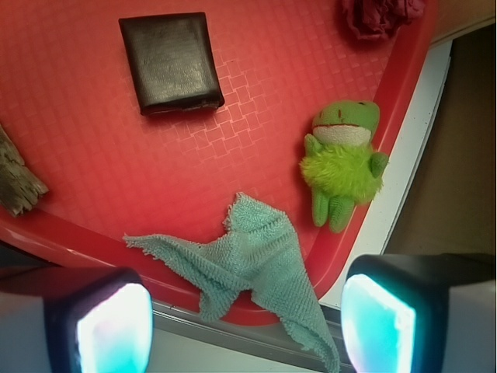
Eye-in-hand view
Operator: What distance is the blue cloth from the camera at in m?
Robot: 0.155 m from the camera.
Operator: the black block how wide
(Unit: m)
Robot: About 0.042 m across.
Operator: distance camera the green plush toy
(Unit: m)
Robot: I'd estimate 0.148 m.
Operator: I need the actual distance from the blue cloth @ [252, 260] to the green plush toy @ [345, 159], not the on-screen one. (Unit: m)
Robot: 0.081 m or so.
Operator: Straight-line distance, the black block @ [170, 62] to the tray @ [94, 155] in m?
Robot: ~0.069 m
